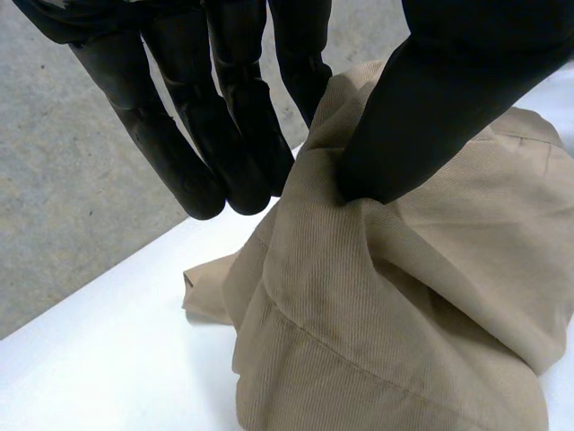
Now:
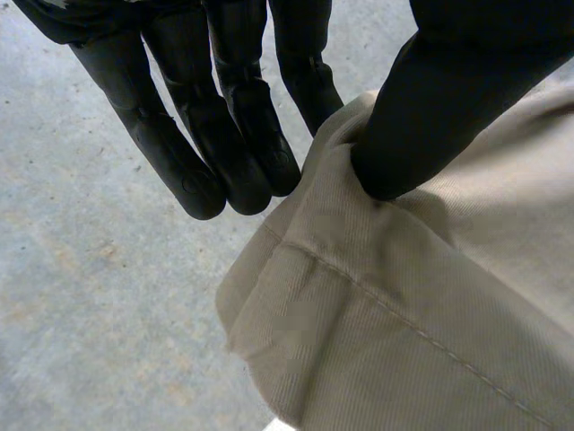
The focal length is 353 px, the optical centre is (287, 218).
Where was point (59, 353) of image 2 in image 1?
out of view
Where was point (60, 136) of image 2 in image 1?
out of view
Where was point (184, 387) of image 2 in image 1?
[12, 215]
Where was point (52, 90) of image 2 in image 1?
out of view
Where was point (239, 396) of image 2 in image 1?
[81, 235]
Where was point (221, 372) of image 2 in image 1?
[60, 207]
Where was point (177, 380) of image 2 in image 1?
[3, 206]
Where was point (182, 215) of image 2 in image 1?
[14, 13]
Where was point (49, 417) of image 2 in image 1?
out of view
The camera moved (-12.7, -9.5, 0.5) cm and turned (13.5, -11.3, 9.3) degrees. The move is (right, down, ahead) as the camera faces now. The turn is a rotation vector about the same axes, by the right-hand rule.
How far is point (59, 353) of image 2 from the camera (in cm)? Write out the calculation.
Match in image 1: out of view, so can't triangulate
Estimated depth ≈ 54.0 cm
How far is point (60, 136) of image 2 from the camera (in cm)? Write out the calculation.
Match in image 1: out of view, so can't triangulate
Estimated depth ≈ 55.8 cm
